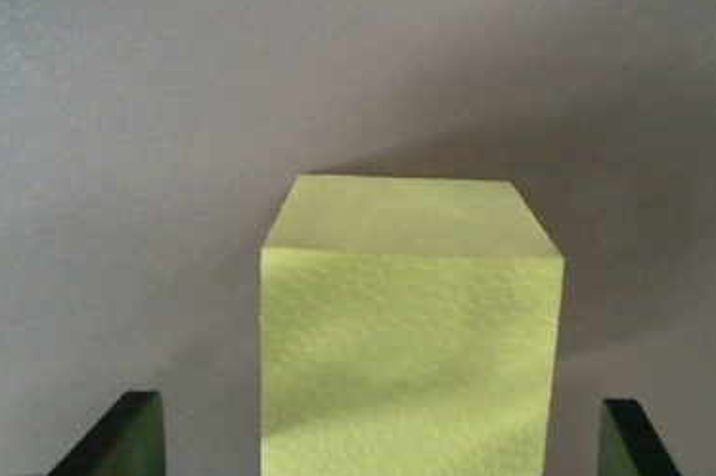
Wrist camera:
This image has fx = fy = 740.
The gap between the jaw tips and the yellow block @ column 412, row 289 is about 0.04 m.
